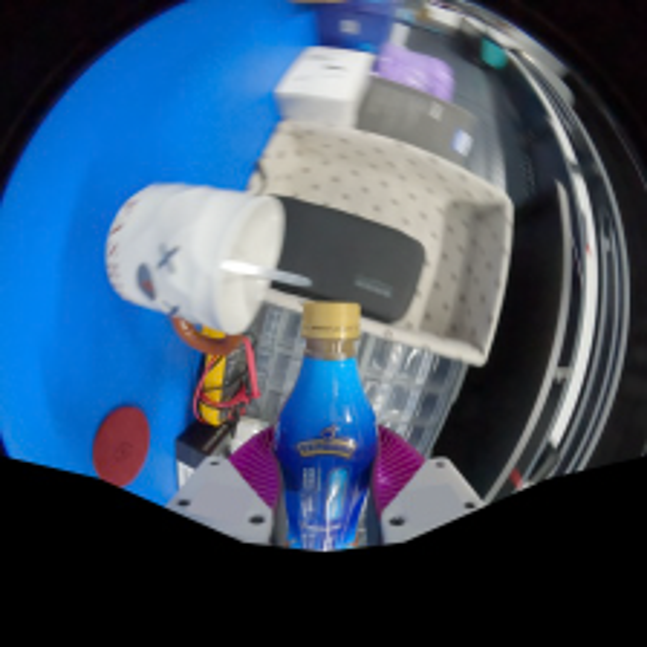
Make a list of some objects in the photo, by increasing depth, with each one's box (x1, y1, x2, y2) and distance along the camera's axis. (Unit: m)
purple object: [373, 427, 425, 517], 0.093 m
purple object: [231, 427, 280, 508], 0.094 m
white paper cup: [107, 185, 286, 335], 0.095 m
brown ring: [170, 318, 243, 355], 0.171 m
yellow multimeter: [199, 326, 225, 427], 0.270 m
black rectangular case: [272, 196, 425, 324], 0.271 m
clear plastic organizer: [246, 303, 465, 456], 0.370 m

